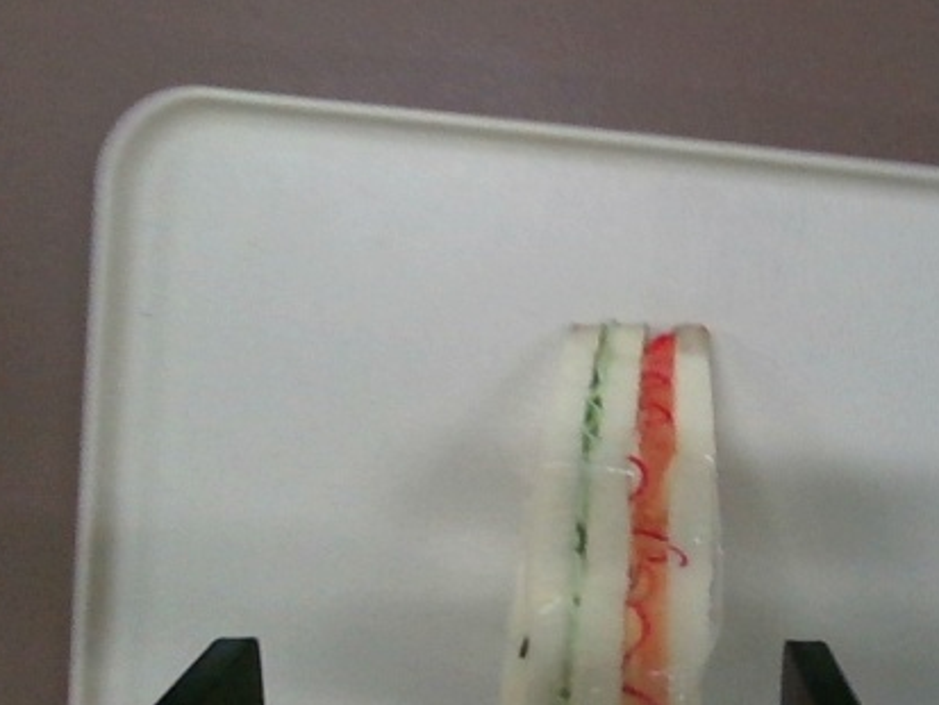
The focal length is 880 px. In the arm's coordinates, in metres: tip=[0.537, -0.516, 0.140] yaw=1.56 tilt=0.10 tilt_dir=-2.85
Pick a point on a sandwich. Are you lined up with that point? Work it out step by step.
Sandwich: at (617, 574)
Where the gripper would land: (556, 549)
Error right in the image ≈ 0.016 m
Error up in the image ≈ -0.006 m
Image right, in the arm's axes = (cos(yaw), sin(yaw)) = (cos(1.56), sin(1.56)) = (0.011, 1.000)
Image up, in the arm's axes = (-sin(yaw), cos(yaw)) = (-1.000, 0.011)
Move = error right * image right + error up * image up = 0.016 * (0.011, 1.000) + (-0.006) * (-1.000, 0.011) = (0.006, 0.016) m
Goal = tip + move = (0.537, -0.516) + (0.006, 0.016) = (0.543, -0.500) m
Distance to move = sqrt(0.006^2 + 0.016^2) = 0.017 m
Lined up (within 0.02 m)? 0.017 < 0.02, so yes
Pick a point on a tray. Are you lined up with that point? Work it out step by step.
Tray: at (271, 403)
Where the gripper would land: (556, 549)
Error right in the image ≈ -0.102 m
Error up in the image ≈ 0.033 m
Image right, in the arm's axes = (cos(yaw), sin(yaw)) = (cos(1.56), sin(1.56)) = (0.011, 1.000)
Image up, in the arm's axes = (-sin(yaw), cos(yaw)) = (-1.000, 0.011)
Move = error right * image right + error up * image up = -0.102 * (0.011, 1.000) + 0.033 * (-1.000, 0.011) = (-0.034, -0.102) m
Goal = tip + move = (0.537, -0.516) + (-0.034, -0.102) = (0.503, -0.618) m
Distance to move = sqrt((-0.034)^2 + (-0.102)^2) = 0.108 m
Lined up (within 0.02 m)? 0.108 >= 0.02, so no
